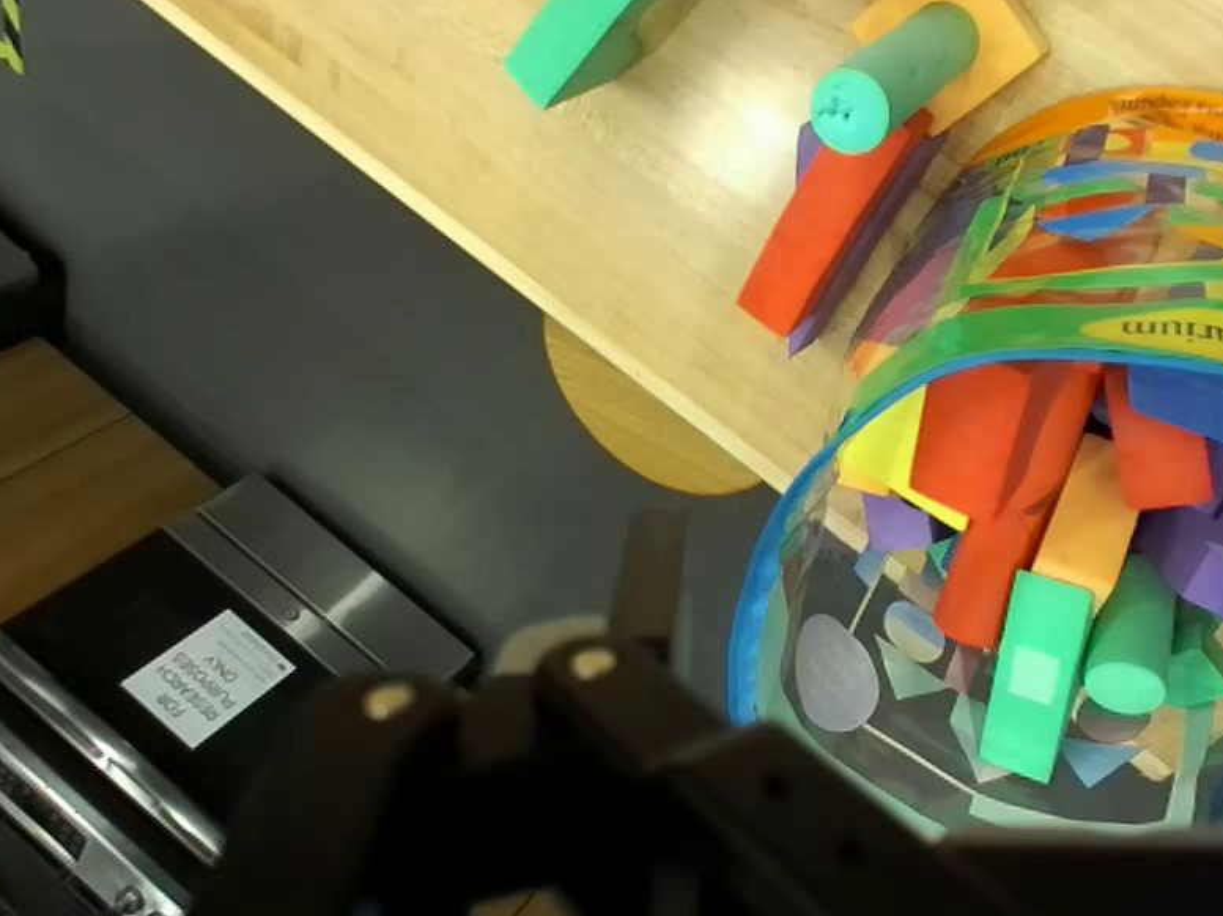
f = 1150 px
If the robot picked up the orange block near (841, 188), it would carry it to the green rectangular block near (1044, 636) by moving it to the right in the frame.
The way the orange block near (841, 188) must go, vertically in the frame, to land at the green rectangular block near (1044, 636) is down.
